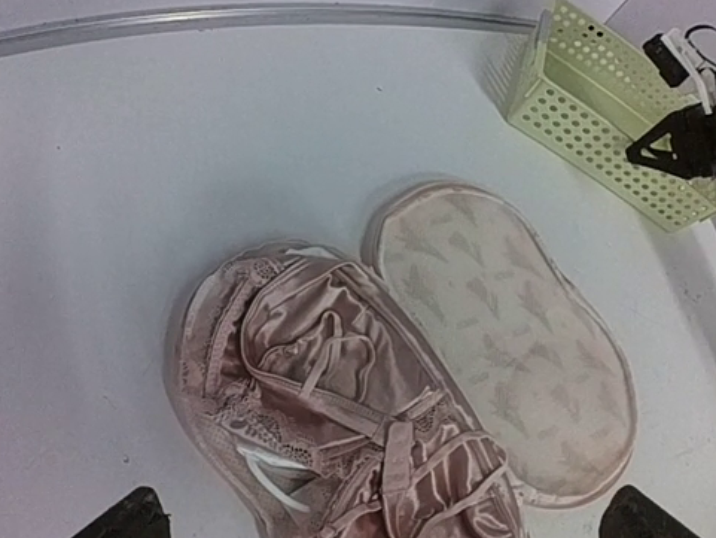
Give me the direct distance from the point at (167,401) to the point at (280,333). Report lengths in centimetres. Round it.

9

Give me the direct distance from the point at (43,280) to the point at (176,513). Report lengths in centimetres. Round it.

18

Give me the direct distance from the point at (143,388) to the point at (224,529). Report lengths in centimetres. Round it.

11

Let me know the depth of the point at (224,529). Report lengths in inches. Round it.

12

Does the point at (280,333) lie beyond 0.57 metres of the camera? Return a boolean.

False

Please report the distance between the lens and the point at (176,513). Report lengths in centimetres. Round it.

29

